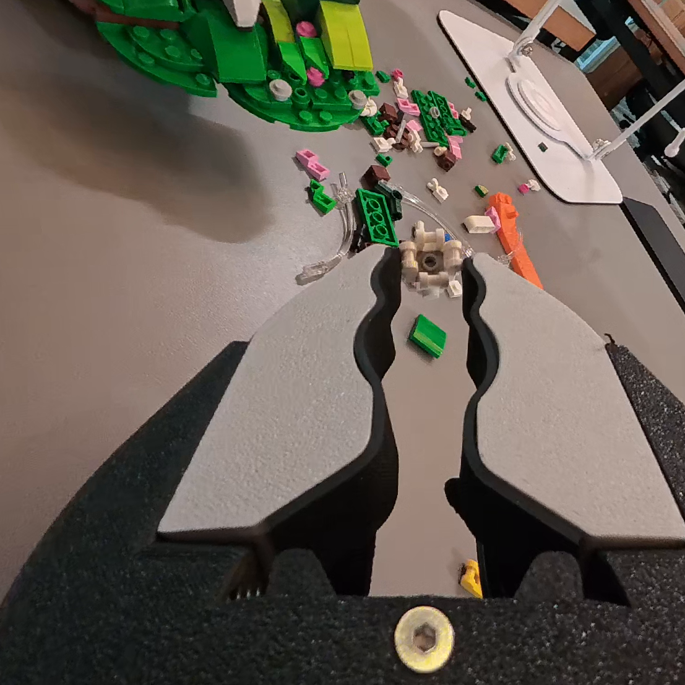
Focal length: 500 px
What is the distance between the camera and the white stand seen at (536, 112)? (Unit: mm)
424 millimetres.
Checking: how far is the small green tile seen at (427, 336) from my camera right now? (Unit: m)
0.219 metres.
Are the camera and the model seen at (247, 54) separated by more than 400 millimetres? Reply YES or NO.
NO.
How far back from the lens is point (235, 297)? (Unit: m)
0.186 metres.
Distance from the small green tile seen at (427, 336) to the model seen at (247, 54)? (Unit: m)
0.129 metres.
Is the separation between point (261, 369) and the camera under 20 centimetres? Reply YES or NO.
YES.
